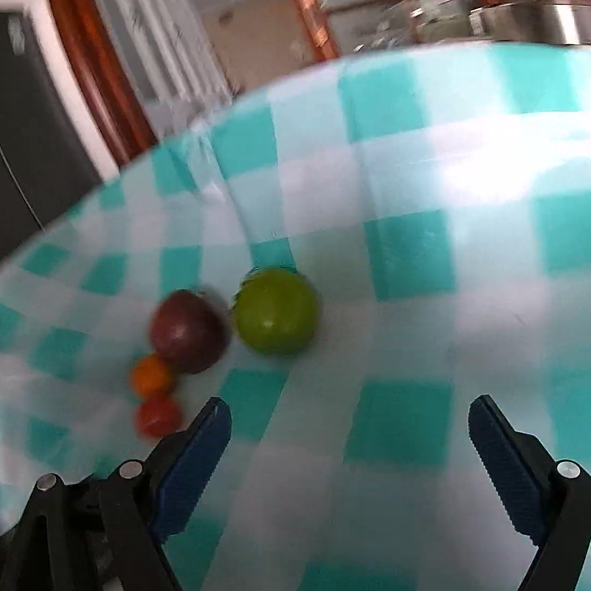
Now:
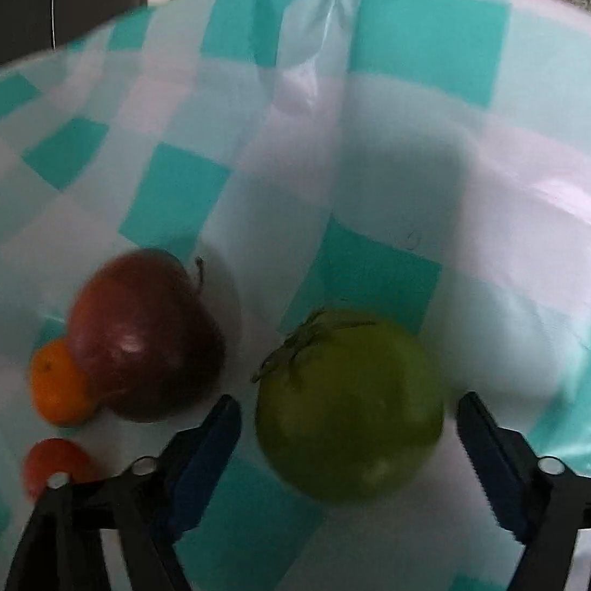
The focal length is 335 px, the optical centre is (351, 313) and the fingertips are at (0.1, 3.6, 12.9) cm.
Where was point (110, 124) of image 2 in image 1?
[128, 252]
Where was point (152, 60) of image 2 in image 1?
[135, 209]
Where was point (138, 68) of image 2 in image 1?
[129, 216]
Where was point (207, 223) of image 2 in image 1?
[200, 276]
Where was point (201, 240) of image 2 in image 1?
[201, 285]
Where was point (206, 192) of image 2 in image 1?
[194, 261]
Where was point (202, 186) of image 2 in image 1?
[191, 259]
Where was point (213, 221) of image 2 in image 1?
[203, 274]
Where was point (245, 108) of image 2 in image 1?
[194, 214]
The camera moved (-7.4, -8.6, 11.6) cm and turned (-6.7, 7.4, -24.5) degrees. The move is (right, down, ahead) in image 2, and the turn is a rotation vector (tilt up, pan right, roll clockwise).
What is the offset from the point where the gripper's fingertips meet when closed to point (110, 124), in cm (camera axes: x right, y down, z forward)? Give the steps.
Match in image 1: (128, 252)
Lens distortion: too large to triangulate
Estimated depth: about 14.8 cm
Right of the camera: about -15.7 cm
Down from the camera: about -12.3 cm
From the fingertips = (right, down, depth) - fingertips = (-15.7, -12.3, 14.8) - (0.1, 3.6, 12.9) = (-15.8, -15.9, 1.9) cm
Between the fingers? no
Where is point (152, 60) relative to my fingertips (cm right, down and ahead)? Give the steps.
Match in image 1: (135, 209)
Lens distortion: too large to triangulate
Estimated depth: about 14.1 cm
Right of the camera: about -13.0 cm
Down from the camera: about -16.6 cm
From the fingertips = (right, down, depth) - fingertips = (-13.0, -16.6, 14.1) - (0.1, 3.6, 12.9) = (-13.1, -20.2, 1.2) cm
Between the fingers? no
